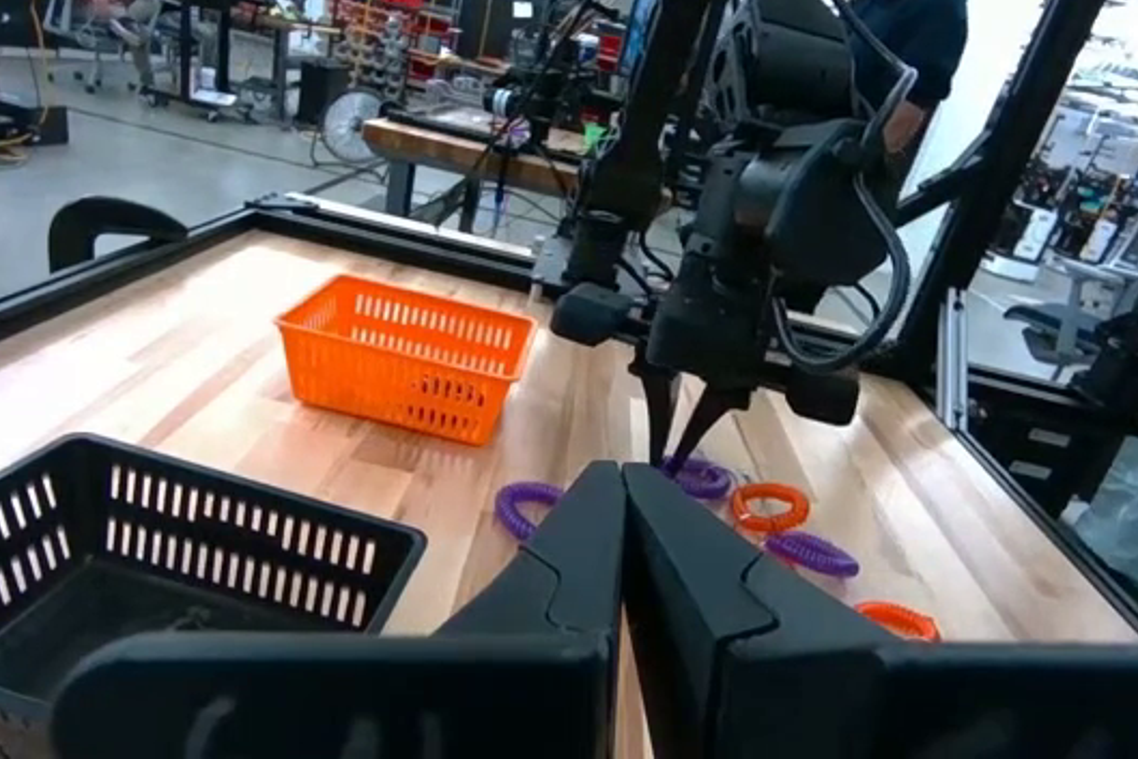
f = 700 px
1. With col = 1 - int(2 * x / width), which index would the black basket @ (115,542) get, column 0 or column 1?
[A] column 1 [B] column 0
A
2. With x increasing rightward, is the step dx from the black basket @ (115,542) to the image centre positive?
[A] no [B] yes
B
